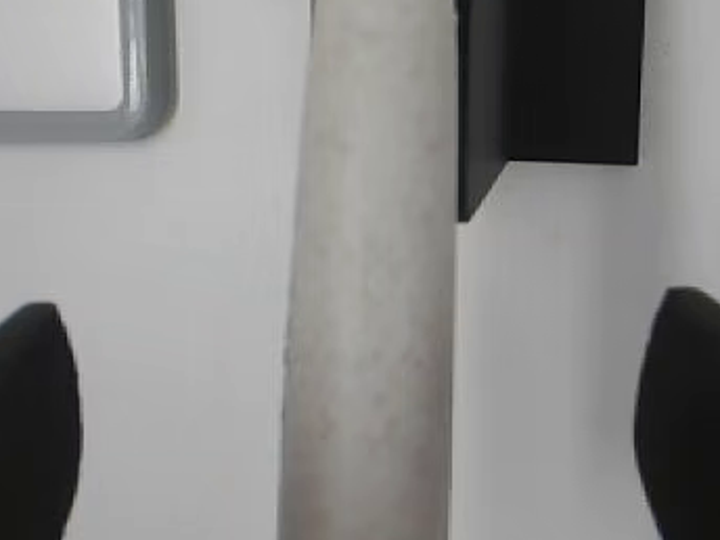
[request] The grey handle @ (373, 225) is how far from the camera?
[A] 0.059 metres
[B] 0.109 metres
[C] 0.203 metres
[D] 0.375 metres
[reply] [B]
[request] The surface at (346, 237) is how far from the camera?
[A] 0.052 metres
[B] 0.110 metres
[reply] [B]
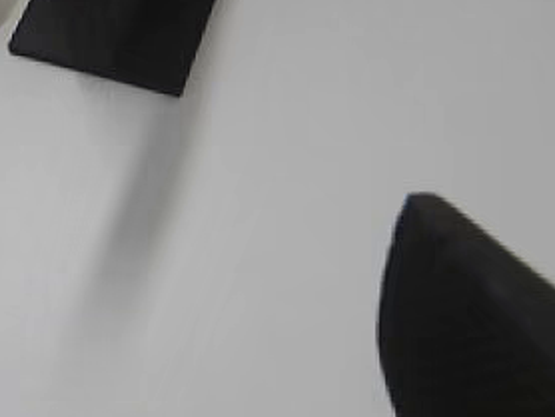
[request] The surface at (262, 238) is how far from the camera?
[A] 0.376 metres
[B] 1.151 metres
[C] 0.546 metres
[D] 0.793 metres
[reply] [A]
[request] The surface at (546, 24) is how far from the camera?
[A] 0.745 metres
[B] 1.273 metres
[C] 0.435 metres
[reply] [C]
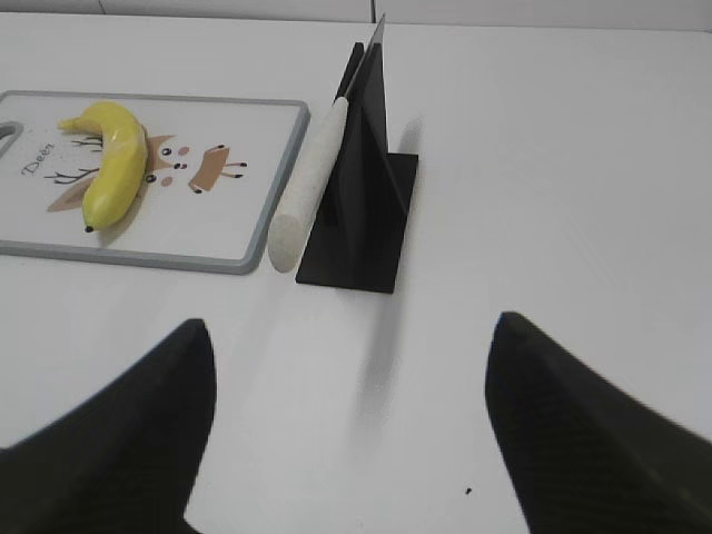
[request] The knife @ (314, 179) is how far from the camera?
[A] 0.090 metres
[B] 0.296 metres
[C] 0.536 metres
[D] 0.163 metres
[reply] [B]
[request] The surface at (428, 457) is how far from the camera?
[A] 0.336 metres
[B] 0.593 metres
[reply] [A]
